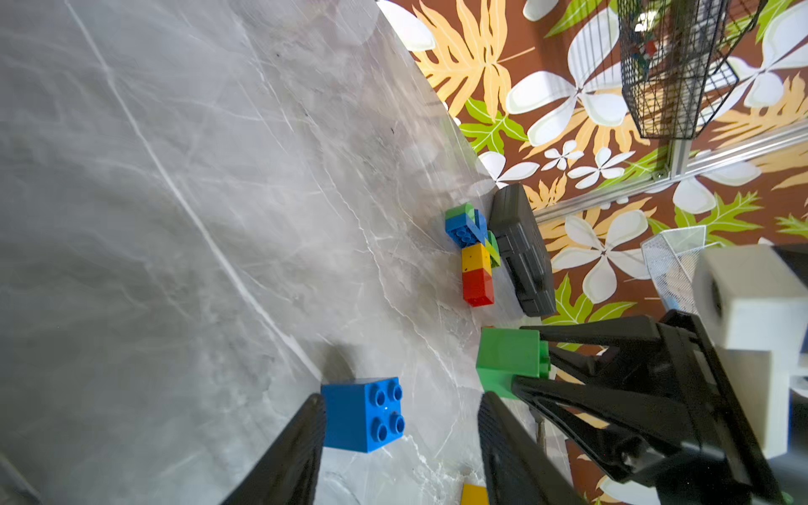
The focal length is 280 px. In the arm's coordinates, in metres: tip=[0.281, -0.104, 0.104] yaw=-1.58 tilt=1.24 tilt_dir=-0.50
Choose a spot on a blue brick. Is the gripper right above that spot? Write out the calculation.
Blue brick: at (363, 404)
Spot straight below the gripper: (253, 414)
Offset right in the picture ≈ 0.041 m
Offset up in the picture ≈ 0.005 m
Picture right, in the arm's axes = (cos(yaw), sin(yaw)) = (cos(-1.58), sin(-1.58)) = (-0.009, -1.000)
Picture up, in the arm's axes = (-sin(yaw), cos(yaw)) = (1.000, -0.009)
Move = offset right × picture right + offset up × picture up = 0.041 × (-0.009, -1.000) + 0.005 × (1.000, -0.009) = (0.005, -0.041) m
New position = tip + move = (0.281, -0.104) + (0.005, -0.041) = (0.286, -0.145) m
Distance to move = √(0.005² + (-0.041)²) = 0.041 m
Lined up (within 0.02 m)? 0.041 ≥ 0.02, so no
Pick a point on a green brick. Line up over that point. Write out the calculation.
Green brick: at (514, 353)
Spot straight below the gripper: (253, 414)
Offset right in the picture ≈ 0.111 m
Offset up in the picture ≈ 0.033 m
Picture right, in the arm's axes = (cos(yaw), sin(yaw)) = (cos(-1.58), sin(-1.58)) = (-0.009, -1.000)
Picture up, in the arm's axes = (-sin(yaw), cos(yaw)) = (1.000, -0.009)
Move = offset right × picture right + offset up × picture up = 0.111 × (-0.009, -1.000) + 0.033 × (1.000, -0.009) = (0.032, -0.111) m
New position = tip + move = (0.281, -0.104) + (0.032, -0.111) = (0.313, -0.215) m
Distance to move = √(0.032² + (-0.111)²) = 0.116 m
Lined up before moving (within 0.02 m)? 0.116 ≥ 0.02, so no
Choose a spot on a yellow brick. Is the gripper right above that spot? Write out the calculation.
Yellow brick: at (475, 253)
Spot straight below the gripper: (253, 414)
Offset right in the picture ≈ 0.265 m
Offset up in the picture ≈ 0.193 m
Picture right, in the arm's axes = (cos(yaw), sin(yaw)) = (cos(-1.58), sin(-1.58)) = (-0.009, -1.000)
Picture up, in the arm's axes = (-sin(yaw), cos(yaw)) = (1.000, -0.009)
Move = offset right × picture right + offset up × picture up = 0.265 × (-0.009, -1.000) + 0.193 × (1.000, -0.009) = (0.191, -0.267) m
New position = tip + move = (0.281, -0.104) + (0.191, -0.267) = (0.472, -0.371) m
Distance to move = √(0.191² + (-0.267)²) = 0.328 m
Lined up (within 0.02 m)? 0.328 ≥ 0.02, so no
